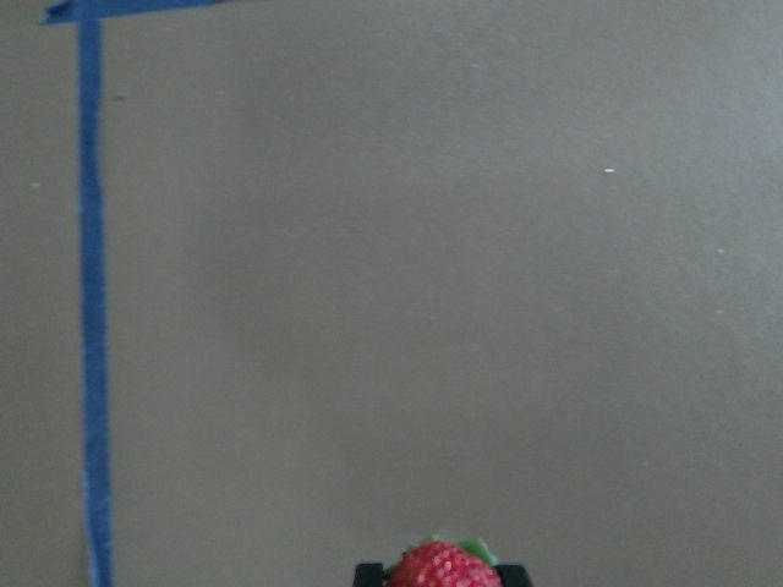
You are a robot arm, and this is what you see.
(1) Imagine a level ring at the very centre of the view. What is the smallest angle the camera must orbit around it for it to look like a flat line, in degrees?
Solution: 83
